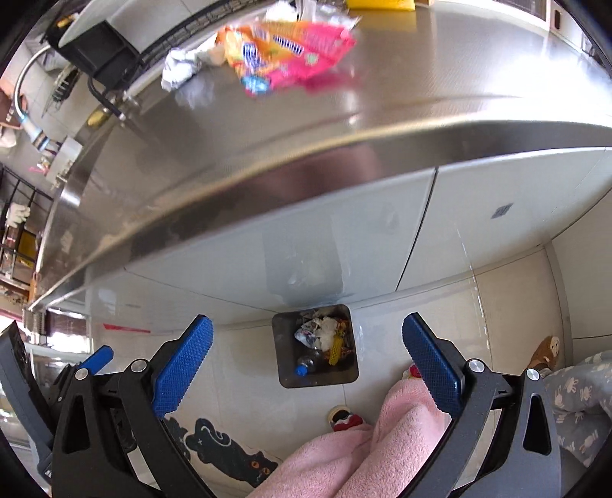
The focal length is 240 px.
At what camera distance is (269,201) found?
136 mm

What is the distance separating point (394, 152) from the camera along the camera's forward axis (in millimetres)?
108

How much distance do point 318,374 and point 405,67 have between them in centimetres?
66.6

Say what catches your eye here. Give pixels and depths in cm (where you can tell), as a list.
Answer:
- cat-shaped mat (226, 451)
- grey square trash bin (281, 363): 54.9 cm
- steel counter (344, 103): 11.3 cm
- crumpled foil ball (177, 69): 19.6 cm
- blue-capped bottle (301, 368): 59.1 cm

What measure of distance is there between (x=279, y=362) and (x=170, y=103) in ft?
1.90

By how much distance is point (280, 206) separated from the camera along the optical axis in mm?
144

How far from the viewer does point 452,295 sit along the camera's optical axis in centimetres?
73.4

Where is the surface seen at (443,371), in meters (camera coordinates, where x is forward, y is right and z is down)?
(0.063, 0.047, 0.041)

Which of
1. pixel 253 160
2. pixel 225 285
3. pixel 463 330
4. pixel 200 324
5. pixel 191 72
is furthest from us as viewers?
pixel 463 330

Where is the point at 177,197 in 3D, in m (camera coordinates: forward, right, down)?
(0.130, -0.081, -0.034)

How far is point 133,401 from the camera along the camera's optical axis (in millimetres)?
44

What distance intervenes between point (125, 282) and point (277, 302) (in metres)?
0.36

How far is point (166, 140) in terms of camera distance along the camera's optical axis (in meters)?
0.17

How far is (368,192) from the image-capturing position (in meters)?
0.18

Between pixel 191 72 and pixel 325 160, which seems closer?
pixel 325 160

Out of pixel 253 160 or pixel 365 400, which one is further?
pixel 365 400

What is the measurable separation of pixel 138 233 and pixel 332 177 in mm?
140

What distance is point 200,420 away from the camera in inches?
34.05
